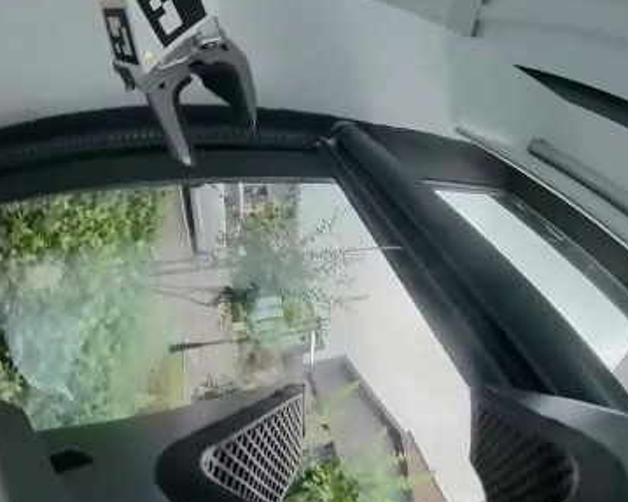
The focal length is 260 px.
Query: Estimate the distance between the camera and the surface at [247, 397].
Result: ~9.4 centimetres
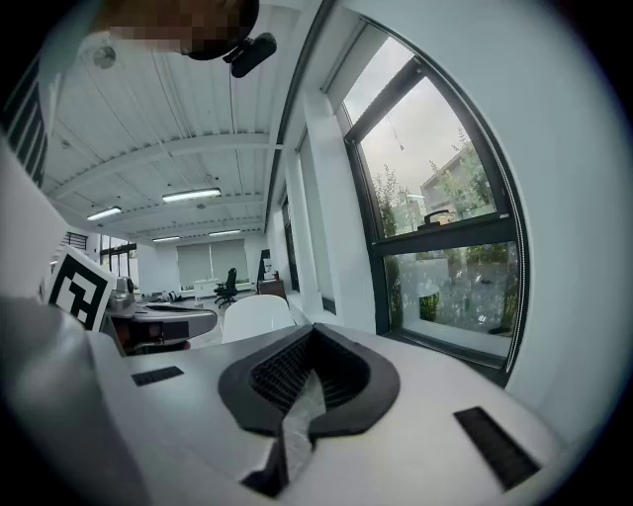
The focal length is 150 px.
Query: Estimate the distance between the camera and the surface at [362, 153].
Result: ~93.7 centimetres
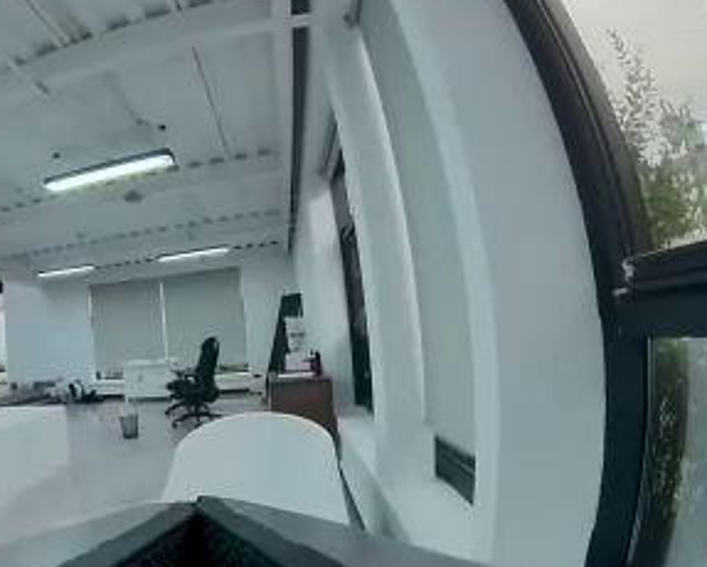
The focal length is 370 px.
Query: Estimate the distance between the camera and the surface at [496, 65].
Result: ~76.1 centimetres
